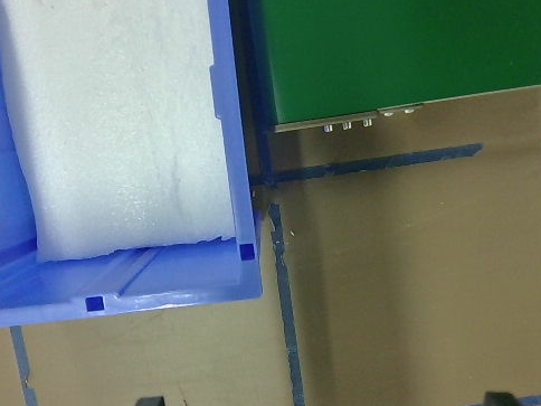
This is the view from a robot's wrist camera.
90 cm — is point 494,197 closer than that to the camera? Answer: yes
What is the depth value of point 101,303 in cm? Round it. Number only. Answer: 31
For point 335,107 and point 489,215, which is farther from the camera? Answer: point 489,215
How far off is point 84,258 from point 335,107 in cm? Round it. Number only. Answer: 23
What distance is point 84,258 from the camera at in cm? Round it. Number only. Answer: 41
From where this photo was taken, how far away is point 341,238 in cm? Round it. Number only. Answer: 45
Say the depth of point 73,366. In cm, please. Round it. Number only. Answer: 46
Tell me how far it is between point 73,366 and point 489,215. In cm, please. Round it. Number only. Answer: 39
